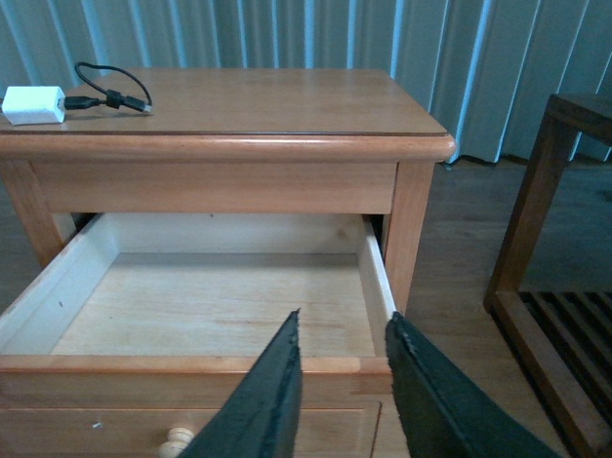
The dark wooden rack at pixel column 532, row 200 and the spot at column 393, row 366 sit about 745 mm from each other.
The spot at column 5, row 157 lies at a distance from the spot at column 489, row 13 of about 1475 mm.
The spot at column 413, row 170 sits 393 mm from the camera.
